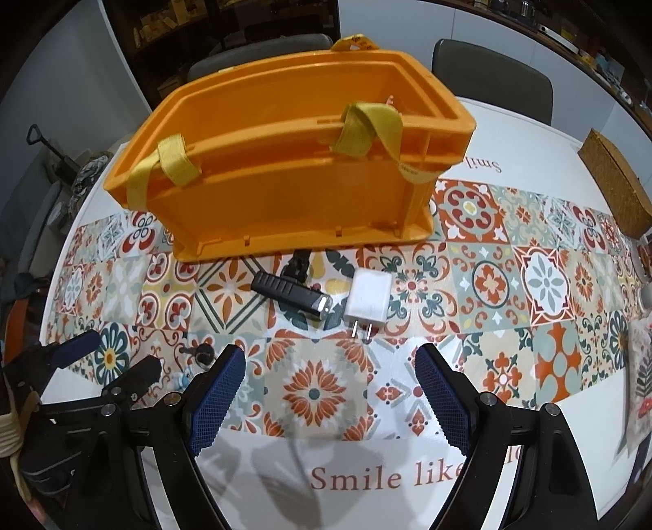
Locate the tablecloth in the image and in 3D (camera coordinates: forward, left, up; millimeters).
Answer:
[387, 477], at (168, -51, -174)

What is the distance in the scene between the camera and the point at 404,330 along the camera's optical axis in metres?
0.22

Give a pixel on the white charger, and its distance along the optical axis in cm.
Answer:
(367, 304), 21.0 cm

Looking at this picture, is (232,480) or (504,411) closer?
(504,411)

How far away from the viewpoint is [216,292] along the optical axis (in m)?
0.25

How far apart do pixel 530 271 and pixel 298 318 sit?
27.5cm

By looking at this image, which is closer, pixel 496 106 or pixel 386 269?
pixel 386 269

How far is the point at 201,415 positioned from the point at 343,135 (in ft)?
0.49

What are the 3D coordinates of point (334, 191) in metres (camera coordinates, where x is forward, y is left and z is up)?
(0.192, -0.004, 0.071)

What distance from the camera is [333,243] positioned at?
0.24 metres

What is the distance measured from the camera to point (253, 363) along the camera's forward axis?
0.22 m

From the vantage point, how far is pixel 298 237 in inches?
9.79

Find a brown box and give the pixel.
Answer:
(615, 184)

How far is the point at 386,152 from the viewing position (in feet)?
0.47

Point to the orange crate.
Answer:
[285,163]

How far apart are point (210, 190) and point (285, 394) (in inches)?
7.20

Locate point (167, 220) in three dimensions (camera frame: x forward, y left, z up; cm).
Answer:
(19.1, 14.9, 5.5)

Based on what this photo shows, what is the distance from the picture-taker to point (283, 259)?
259 mm

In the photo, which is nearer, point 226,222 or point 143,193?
point 143,193

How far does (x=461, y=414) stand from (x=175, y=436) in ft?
0.30

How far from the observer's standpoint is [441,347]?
211mm
